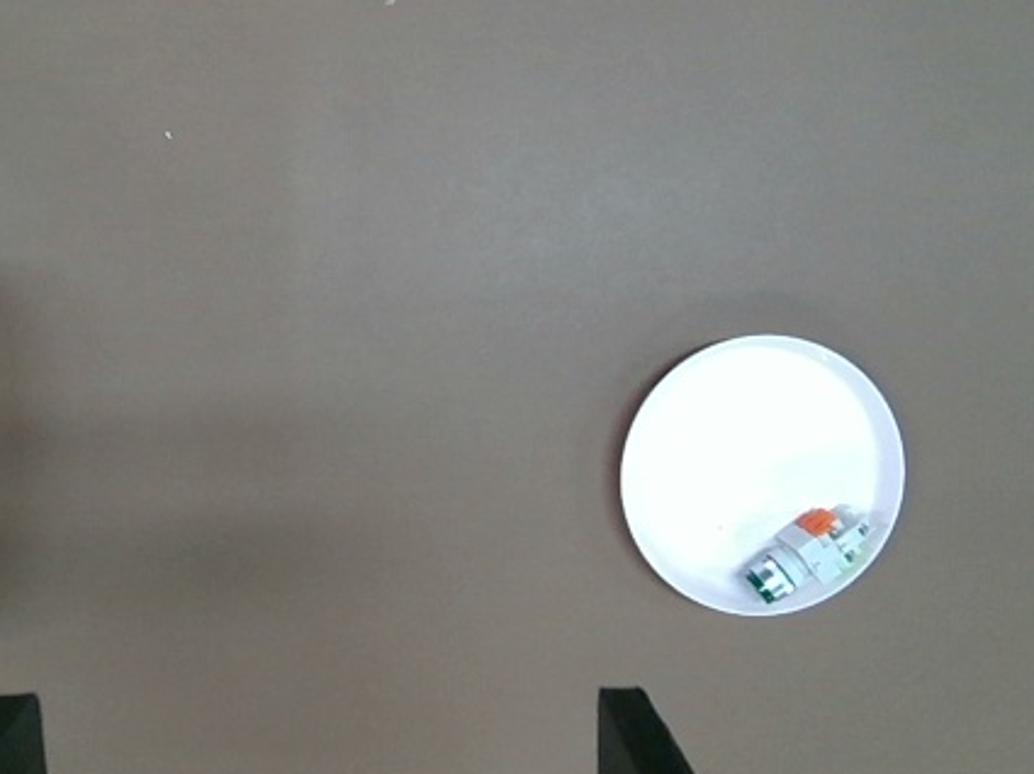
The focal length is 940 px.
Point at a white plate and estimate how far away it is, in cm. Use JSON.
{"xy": [762, 429], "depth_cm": 62.0}
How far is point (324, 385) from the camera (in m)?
0.625
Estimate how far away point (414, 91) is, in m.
0.610
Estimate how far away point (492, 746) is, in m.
0.643
